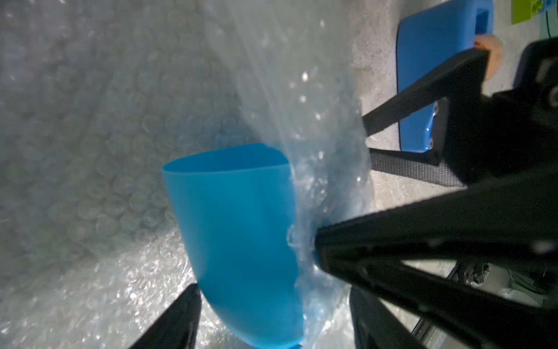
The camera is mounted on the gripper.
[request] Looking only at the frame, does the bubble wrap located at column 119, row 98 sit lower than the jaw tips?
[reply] No.
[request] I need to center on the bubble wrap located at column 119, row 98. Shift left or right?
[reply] Pretty sure it's left.
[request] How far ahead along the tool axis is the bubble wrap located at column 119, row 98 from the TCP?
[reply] 4.4 cm from the fingertips.
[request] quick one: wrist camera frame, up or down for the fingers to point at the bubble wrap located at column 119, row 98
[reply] The answer is up.
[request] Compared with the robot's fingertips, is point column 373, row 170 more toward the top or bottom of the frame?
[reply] Point column 373, row 170 is nearer the top of the frame than the robot's fingertips.
